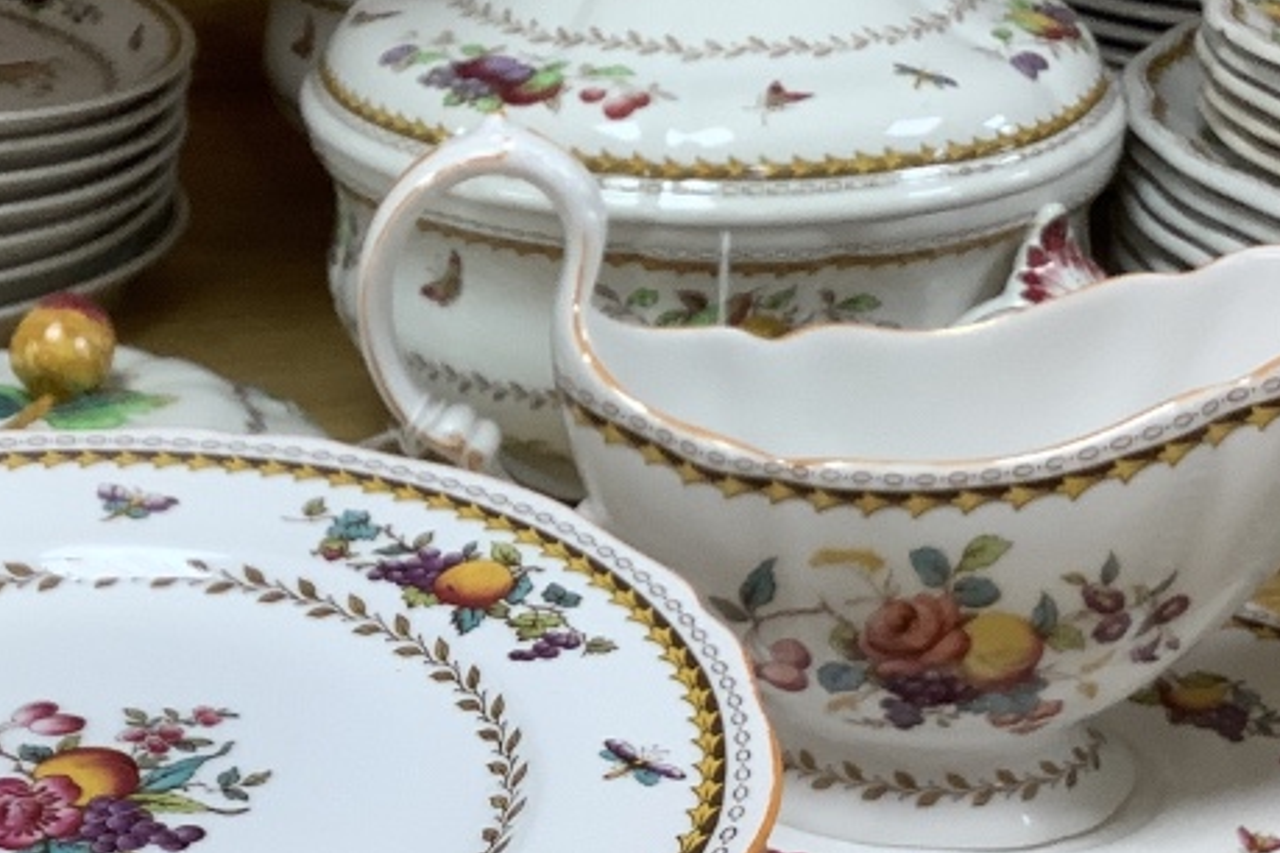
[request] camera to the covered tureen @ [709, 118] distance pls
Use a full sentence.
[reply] The covered tureen @ [709, 118] has a depth from the camera of 110.2 cm.
